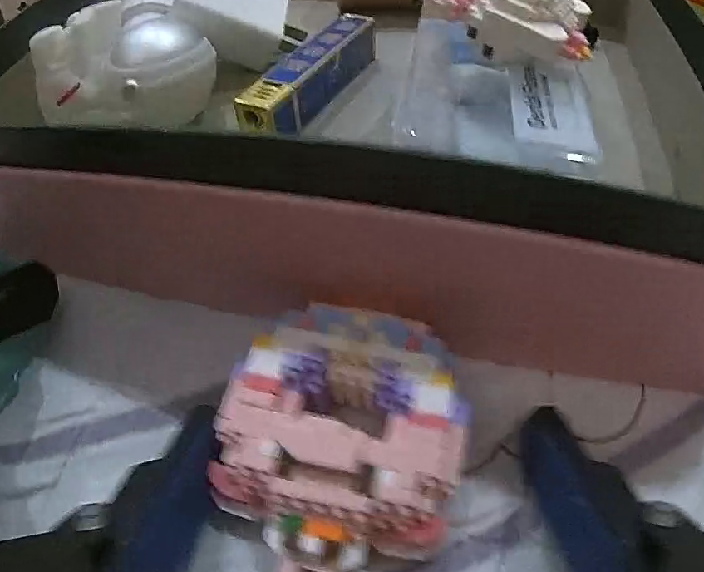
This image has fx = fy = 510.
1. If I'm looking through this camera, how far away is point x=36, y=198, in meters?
about 0.117m
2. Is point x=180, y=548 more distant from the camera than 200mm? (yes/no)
no
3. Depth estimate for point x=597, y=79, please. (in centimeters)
about 20.4cm
